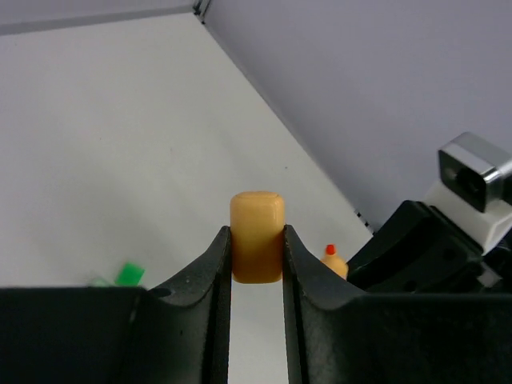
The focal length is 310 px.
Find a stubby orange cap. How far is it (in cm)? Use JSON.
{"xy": [257, 223], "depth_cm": 13.1}
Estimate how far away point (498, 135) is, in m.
0.554
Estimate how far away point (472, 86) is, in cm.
54.4
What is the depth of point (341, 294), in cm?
7.5
